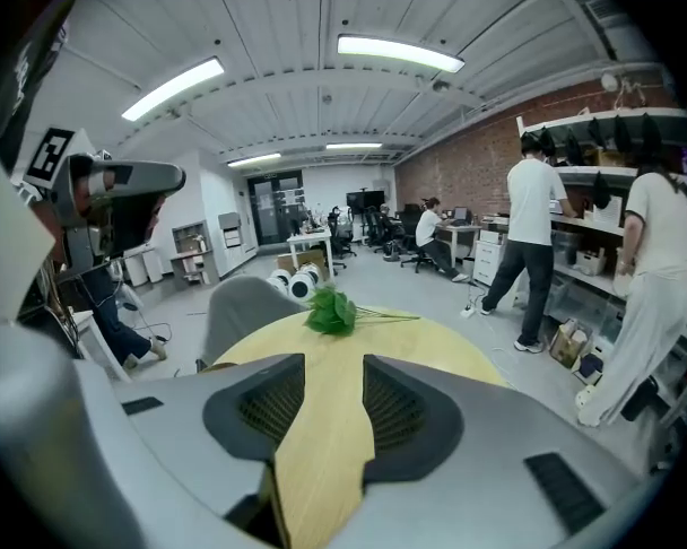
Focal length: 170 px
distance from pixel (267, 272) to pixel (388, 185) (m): 4.32
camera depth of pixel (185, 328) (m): 1.58
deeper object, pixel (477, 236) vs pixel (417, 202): pixel (417, 202)
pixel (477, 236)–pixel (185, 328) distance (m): 4.39
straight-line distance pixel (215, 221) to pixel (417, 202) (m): 4.87
